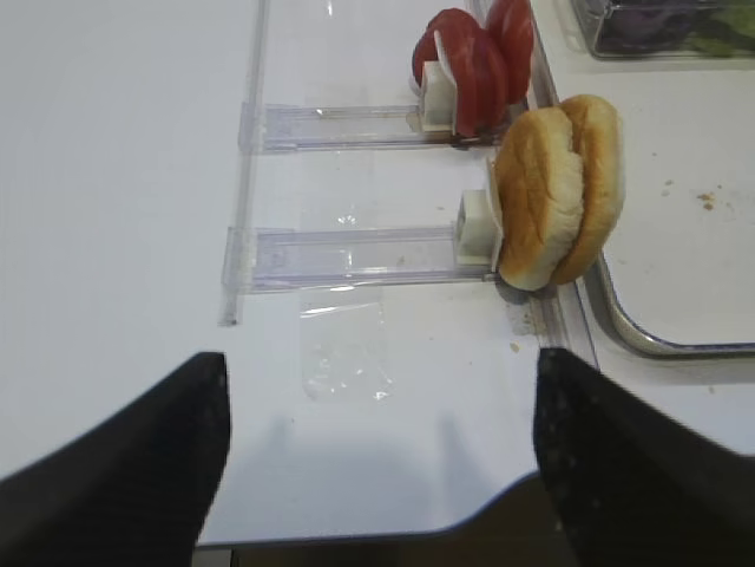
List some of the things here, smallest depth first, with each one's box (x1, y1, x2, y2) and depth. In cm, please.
1. white tray: [533, 0, 755, 354]; 32.1 cm
2. clear plastic rail: [225, 226, 492, 293]; 32.2 cm
3. red tomato: [413, 9, 507, 137]; 33.1 cm
4. red tomato: [486, 0, 534, 104]; 33.9 cm
5. clear plastic container: [222, 0, 569, 346]; 35.2 cm
6. clear plastic container: [572, 0, 755, 58]; 40.0 cm

